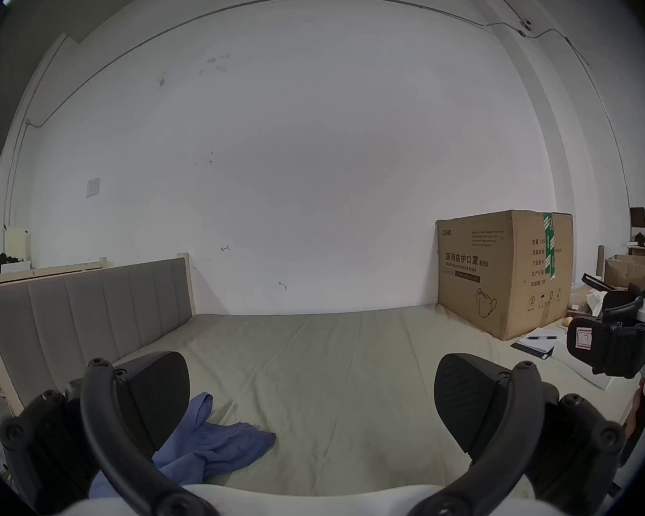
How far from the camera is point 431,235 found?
1.209 metres

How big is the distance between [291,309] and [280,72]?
1540 millimetres

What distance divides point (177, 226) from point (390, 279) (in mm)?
1334

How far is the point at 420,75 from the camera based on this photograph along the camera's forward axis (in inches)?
43.39

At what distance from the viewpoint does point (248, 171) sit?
3.836ft

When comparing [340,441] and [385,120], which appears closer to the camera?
[340,441]

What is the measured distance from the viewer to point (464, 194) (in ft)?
3.871

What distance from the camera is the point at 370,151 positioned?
116.7 cm

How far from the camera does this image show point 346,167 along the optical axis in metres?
1.175

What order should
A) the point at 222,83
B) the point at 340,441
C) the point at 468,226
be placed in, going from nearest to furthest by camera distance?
the point at 340,441 → the point at 468,226 → the point at 222,83

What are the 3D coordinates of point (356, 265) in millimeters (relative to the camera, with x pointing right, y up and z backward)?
(189, -43, -1219)

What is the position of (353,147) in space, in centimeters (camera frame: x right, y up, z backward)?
(18.1, 63.9, -116.4)

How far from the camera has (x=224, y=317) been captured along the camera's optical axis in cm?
114.8

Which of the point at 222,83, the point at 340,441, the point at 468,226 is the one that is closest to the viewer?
the point at 340,441

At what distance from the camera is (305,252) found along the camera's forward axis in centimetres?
121.1

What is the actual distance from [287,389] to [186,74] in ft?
6.916

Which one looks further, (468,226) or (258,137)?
(258,137)

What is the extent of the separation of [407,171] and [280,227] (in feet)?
2.667

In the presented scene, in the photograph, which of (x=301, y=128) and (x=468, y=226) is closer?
(x=468, y=226)

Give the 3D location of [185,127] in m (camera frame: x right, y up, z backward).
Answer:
(-0.921, 0.881, -1.129)

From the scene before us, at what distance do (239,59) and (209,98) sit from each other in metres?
0.401

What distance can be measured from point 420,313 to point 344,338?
469mm

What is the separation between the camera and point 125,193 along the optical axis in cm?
114.7
